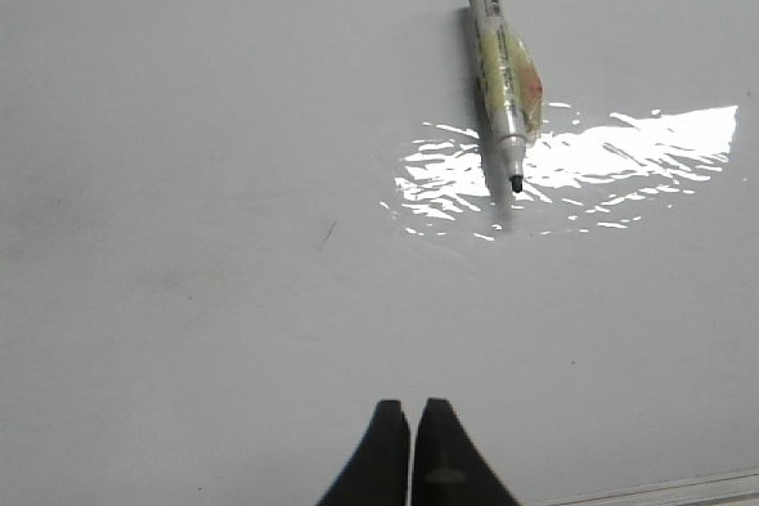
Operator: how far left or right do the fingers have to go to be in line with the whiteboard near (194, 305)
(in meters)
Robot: 0.091 m left
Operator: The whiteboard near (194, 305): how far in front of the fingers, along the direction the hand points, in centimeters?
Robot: 15.4 cm
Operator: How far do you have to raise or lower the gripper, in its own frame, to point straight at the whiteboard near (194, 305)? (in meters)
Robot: 0.040 m down
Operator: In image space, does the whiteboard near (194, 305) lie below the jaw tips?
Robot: no
